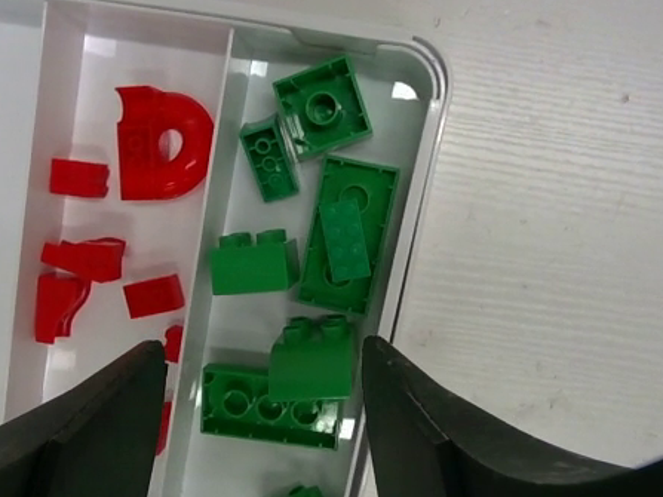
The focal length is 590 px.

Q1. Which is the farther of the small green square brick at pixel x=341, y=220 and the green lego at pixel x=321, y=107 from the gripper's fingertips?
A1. the green lego

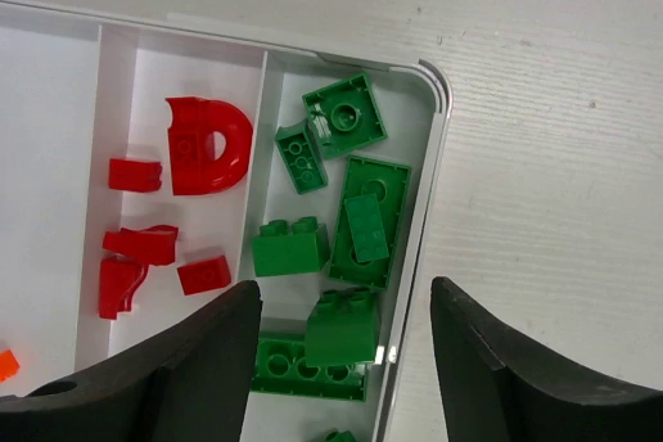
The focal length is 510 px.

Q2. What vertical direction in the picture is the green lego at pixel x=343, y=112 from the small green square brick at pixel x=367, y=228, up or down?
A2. up

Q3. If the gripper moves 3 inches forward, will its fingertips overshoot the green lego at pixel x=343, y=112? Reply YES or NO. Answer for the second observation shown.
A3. NO

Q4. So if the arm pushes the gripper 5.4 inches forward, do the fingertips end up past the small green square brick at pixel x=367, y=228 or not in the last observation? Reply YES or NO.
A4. YES

